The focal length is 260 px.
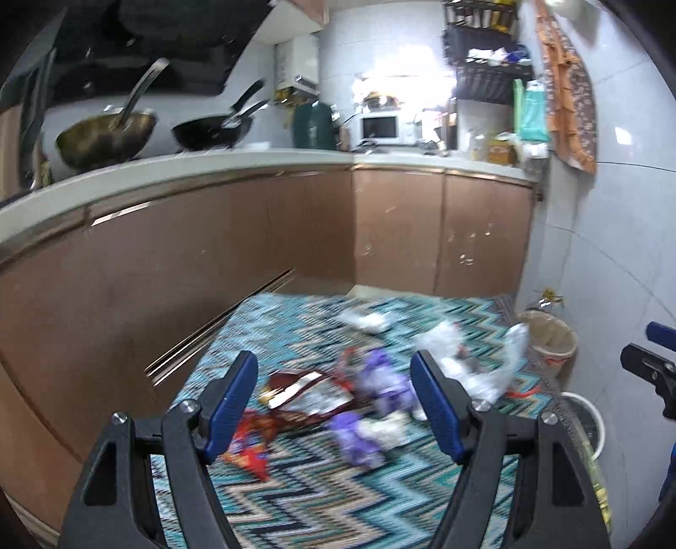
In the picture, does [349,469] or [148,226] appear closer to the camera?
[349,469]

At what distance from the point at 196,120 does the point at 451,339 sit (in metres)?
0.903

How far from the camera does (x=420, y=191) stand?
1.113 meters

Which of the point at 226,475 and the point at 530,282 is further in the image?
the point at 530,282

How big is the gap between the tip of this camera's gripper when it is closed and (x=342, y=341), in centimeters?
30.7

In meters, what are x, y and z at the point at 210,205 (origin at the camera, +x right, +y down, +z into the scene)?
(-0.269, -0.172, 0.500)

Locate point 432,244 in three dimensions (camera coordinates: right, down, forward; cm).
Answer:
(47.7, -19.4, 119.7)

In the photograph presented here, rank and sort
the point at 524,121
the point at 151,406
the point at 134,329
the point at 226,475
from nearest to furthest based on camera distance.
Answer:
the point at 226,475, the point at 134,329, the point at 151,406, the point at 524,121

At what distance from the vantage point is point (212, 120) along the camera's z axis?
63.8 centimetres

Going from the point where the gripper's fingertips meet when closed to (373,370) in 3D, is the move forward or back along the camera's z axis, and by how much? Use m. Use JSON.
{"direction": "forward", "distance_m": 0.175}

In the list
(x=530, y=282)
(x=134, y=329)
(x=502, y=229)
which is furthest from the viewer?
(x=502, y=229)

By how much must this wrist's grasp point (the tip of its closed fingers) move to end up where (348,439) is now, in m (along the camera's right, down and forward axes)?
(0.014, 0.124, 0.101)

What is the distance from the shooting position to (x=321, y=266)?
3.460 ft

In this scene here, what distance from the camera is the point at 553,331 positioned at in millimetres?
720

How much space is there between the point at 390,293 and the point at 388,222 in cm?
39.6

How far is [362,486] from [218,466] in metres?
0.160

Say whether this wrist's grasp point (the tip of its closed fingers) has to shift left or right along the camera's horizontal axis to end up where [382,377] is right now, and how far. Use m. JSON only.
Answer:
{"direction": "right", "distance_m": 0.057}

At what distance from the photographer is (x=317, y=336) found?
17.42 inches

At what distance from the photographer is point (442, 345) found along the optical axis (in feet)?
1.118

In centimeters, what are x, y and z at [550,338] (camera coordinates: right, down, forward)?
(83.9, 20.9, 73.3)

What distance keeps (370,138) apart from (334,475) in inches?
71.04

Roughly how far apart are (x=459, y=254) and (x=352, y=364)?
1.008 metres

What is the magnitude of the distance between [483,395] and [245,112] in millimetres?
984

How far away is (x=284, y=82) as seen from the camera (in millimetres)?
1230

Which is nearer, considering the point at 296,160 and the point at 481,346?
the point at 481,346

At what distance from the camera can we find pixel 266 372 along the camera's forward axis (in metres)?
0.366

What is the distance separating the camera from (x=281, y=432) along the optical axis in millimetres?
270
